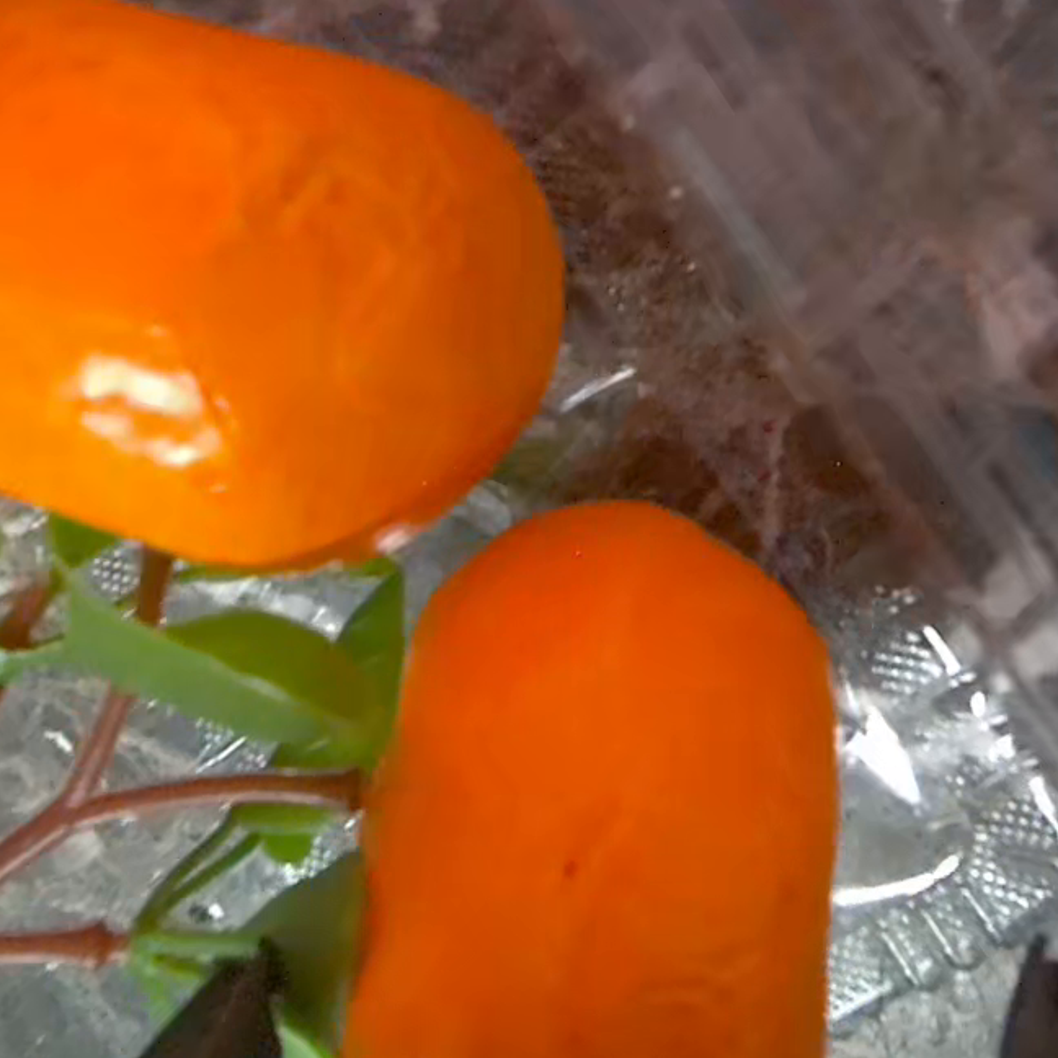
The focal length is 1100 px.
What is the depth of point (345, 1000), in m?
0.096
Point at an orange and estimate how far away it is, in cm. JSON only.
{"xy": [601, 800], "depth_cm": 9.4}
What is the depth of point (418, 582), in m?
0.145
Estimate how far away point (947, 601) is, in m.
0.134
